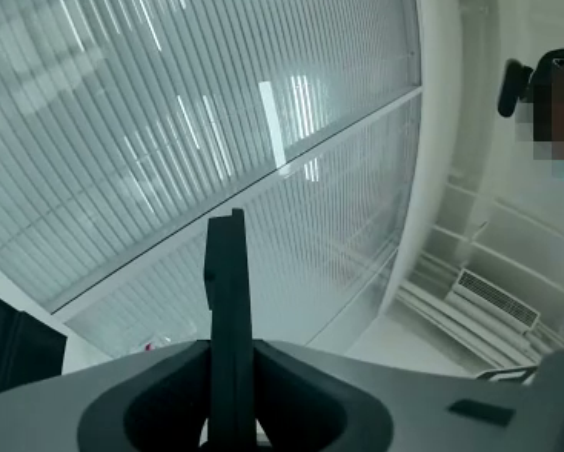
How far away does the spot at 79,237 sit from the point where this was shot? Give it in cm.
32.6 centimetres
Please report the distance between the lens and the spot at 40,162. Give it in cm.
23.6 centimetres
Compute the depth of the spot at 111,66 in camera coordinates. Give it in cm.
26.3 centimetres
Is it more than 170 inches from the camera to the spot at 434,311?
No
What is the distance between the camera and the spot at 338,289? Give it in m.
1.250 metres
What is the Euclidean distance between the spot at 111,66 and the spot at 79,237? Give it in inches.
12.4 inches
